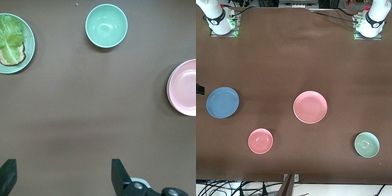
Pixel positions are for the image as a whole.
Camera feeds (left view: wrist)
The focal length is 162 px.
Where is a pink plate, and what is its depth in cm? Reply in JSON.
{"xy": [190, 86], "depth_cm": 56.9}
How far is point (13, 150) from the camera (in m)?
0.61
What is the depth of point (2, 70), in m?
0.57
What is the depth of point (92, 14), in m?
0.53
